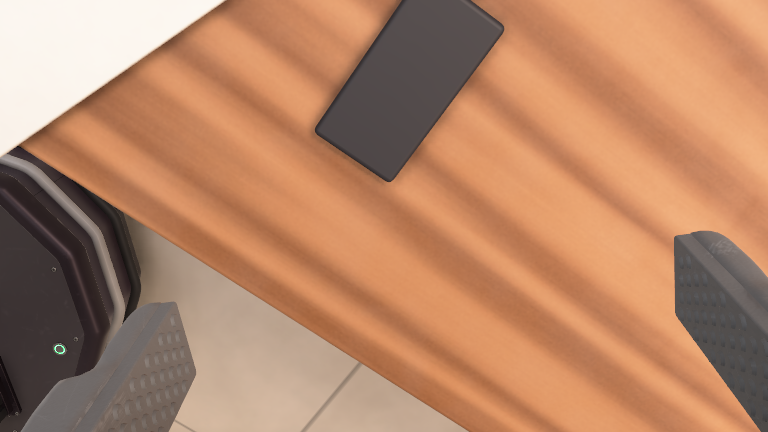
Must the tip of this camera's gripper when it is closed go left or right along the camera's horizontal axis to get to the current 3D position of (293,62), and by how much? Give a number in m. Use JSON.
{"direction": "left", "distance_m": 0.065}

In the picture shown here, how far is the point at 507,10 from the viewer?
0.423m

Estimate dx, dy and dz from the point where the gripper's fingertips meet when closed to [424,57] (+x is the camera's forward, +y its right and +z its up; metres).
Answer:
(0.264, 0.015, 0.115)

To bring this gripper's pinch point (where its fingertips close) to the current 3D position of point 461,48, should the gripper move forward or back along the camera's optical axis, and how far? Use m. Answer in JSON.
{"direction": "forward", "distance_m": 0.261}

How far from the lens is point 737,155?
0.450 metres

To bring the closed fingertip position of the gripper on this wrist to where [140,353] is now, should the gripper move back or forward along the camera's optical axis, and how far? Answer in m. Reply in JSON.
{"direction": "back", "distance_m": 0.020}

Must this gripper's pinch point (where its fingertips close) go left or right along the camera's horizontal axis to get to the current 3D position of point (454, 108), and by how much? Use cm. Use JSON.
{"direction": "right", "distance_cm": 3.5}

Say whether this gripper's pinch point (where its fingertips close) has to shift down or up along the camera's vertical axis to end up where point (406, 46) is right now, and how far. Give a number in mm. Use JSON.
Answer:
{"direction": "up", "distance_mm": 121}

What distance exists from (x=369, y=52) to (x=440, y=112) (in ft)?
0.185

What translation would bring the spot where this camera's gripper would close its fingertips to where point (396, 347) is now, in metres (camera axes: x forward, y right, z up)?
(0.345, 0.000, -0.073)

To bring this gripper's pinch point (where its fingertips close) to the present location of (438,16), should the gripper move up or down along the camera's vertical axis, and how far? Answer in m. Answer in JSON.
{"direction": "up", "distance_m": 0.137}

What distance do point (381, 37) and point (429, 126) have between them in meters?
0.061

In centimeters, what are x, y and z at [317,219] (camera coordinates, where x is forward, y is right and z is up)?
(47.4, -4.4, -0.2)

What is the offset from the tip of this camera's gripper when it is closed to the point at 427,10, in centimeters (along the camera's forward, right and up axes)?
(25.4, 1.6, 14.1)

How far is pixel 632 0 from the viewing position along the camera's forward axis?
0.419 m

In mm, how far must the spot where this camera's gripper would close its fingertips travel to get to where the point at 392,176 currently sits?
295

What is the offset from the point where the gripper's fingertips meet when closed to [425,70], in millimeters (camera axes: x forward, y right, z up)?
(266, 16, 108)

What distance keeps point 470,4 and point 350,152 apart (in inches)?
4.51

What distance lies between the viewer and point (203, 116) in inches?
17.75

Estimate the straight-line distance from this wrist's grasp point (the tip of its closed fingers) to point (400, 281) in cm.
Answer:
32.7
